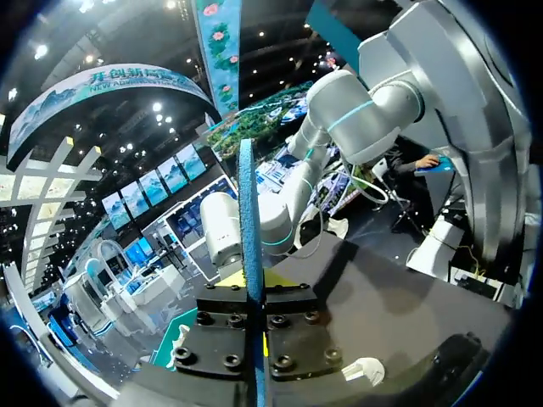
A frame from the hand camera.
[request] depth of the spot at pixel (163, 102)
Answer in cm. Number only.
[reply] 371.4
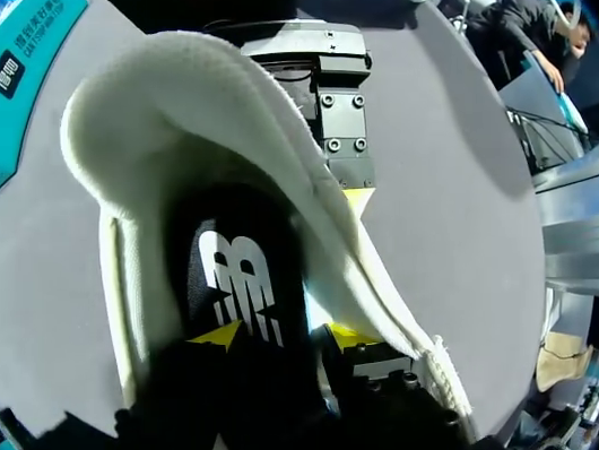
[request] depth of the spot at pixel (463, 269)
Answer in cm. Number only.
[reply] 15.9
